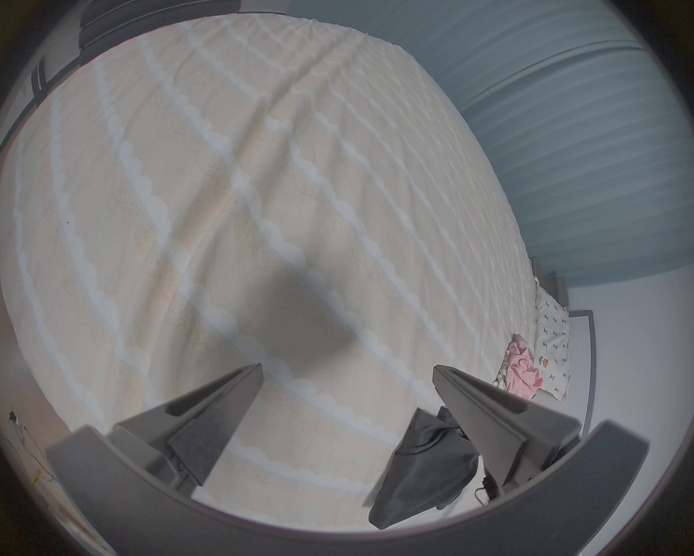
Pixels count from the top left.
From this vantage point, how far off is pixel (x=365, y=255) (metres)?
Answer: ~0.199 metres.
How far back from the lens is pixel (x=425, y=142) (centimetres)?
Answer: ~33.0 centimetres.
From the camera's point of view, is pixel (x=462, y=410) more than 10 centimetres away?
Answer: No.
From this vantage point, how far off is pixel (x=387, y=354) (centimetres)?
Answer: ~19.9 centimetres.
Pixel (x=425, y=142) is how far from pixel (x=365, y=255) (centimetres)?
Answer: ~33.4 centimetres.
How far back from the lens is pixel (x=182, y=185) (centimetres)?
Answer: ~10.8 centimetres.
